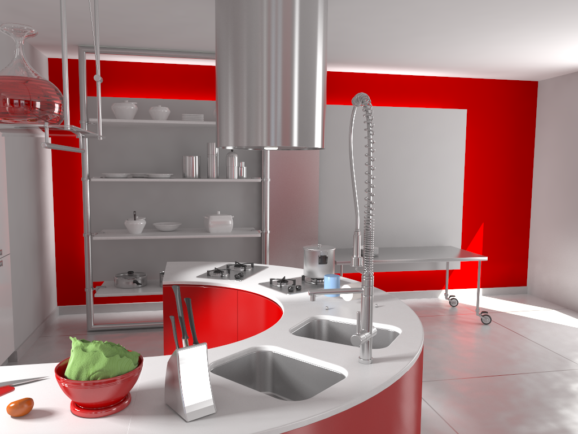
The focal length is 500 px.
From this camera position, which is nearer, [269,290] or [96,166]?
[269,290]

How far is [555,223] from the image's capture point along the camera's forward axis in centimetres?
576

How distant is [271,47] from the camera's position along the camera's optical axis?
259 cm

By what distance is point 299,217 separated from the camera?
5229 millimetres

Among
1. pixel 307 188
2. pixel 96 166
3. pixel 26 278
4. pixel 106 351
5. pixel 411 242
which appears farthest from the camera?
pixel 411 242

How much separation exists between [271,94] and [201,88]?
113 inches

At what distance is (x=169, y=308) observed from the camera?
2917 millimetres

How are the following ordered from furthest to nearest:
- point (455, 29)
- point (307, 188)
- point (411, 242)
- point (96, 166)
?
point (411, 242) > point (307, 188) > point (96, 166) > point (455, 29)

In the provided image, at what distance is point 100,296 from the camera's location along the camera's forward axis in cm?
442

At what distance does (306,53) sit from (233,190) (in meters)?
2.63

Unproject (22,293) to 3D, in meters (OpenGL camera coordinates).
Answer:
(-2.20, -0.63, -4.14)

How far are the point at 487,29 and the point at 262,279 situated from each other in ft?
8.50

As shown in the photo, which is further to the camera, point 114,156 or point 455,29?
point 114,156

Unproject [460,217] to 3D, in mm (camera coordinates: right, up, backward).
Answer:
(1940, -10, -5669)

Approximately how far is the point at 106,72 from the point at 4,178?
179cm

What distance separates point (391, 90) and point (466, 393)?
346 centimetres

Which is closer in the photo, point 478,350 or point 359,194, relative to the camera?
point 478,350

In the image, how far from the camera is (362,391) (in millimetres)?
1484

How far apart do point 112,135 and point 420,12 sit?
3043 mm

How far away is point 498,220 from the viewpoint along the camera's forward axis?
20.0 ft

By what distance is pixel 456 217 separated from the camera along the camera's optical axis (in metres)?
5.66

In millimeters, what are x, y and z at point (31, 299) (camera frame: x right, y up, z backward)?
(-2243, -720, -4357)

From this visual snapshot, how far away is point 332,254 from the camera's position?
2.84m
